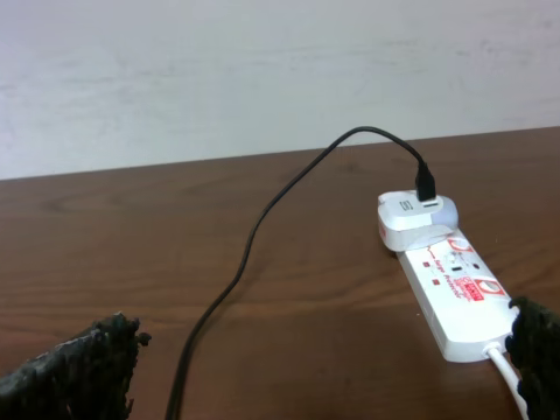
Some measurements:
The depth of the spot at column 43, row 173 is 645 mm.
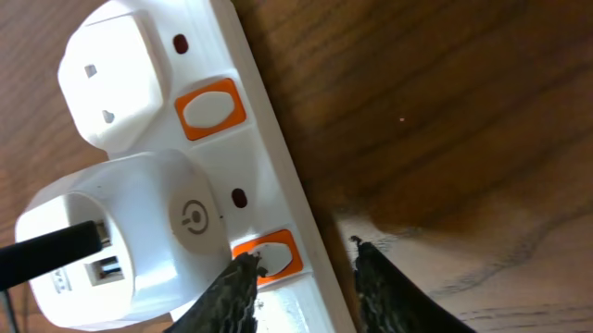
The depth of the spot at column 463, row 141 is 95 mm.
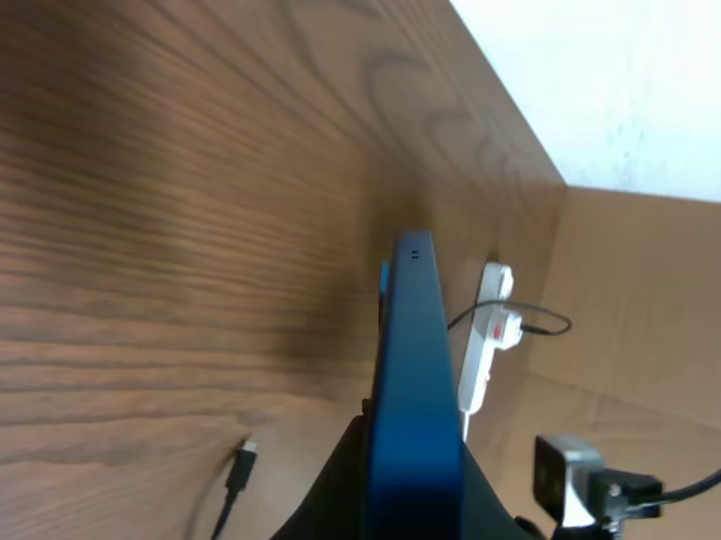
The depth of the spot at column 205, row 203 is 252 mm.
